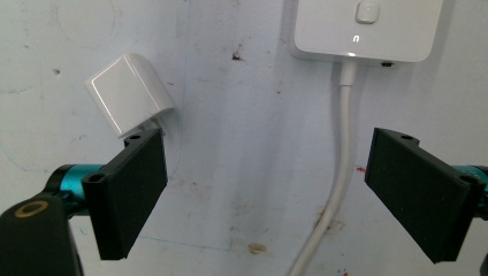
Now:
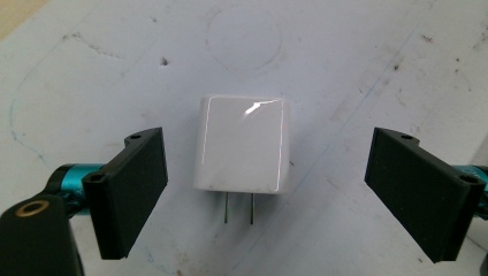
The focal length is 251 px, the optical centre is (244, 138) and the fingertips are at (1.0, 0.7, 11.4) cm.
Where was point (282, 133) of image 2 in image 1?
[140, 76]
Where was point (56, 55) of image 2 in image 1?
out of view
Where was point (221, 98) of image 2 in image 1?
[99, 76]
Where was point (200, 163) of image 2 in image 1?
[113, 124]
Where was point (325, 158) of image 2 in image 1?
[188, 66]
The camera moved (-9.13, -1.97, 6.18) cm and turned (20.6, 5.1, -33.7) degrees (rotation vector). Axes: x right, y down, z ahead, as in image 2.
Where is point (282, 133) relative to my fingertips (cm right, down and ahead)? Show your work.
In image 1: (140, 76)
Lens distortion: small
Without the rotation = (140, 76) rotated by (-20.6, -5.1, 33.7) degrees = (147, 110)
Disparity in x = 147 - 282 = -135 px
Pixels from centre = 147 - 244 = -97 px
Depth = (focal length · move right - pixels from centre · move ahead) / disparity = (251 · (-9.13) - (-97) · 6.18) / (-135) = (-2291.63 - (-599.46)) / (-135) = -1692.17 / (-135) = 12.5 cm
Right of the camera = (x - centre x) · depth / focal length = (282 - 244) · 12.5 / 251 = 1.9 cm
Down from the camera = (y - centre y) · depth / focal length = (133 - 138) · 12.5 / 251 = -0.2 cm
From the fingertips = (right, down, depth) - fingertips = (1.9, -0.2, 12.5) - (1.0, 0.7, 11.4) = (0.9, -0.9, 1.1) cm
If I closed now, would that point be between the fingertips? maybe
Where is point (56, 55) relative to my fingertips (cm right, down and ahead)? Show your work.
In image 1: out of view, so can't triangulate
Depth by eye ≈ 16.0 cm
Right of the camera = (x - centre x) · depth / focal length = (56 - 244) · 16.0 / 251 = -12.0 cm
Down from the camera = (y - centre y) · depth / focal length = (55 - 138) · 16.0 / 251 = -5.3 cm
From the fingertips = (right, down, depth) - fingertips = (-12.0, -5.3, 16.0) - (1.0, 0.7, 11.4) = (-13.0, -6.0, 4.6) cm
If I closed now, would that point be between the fingertips? no
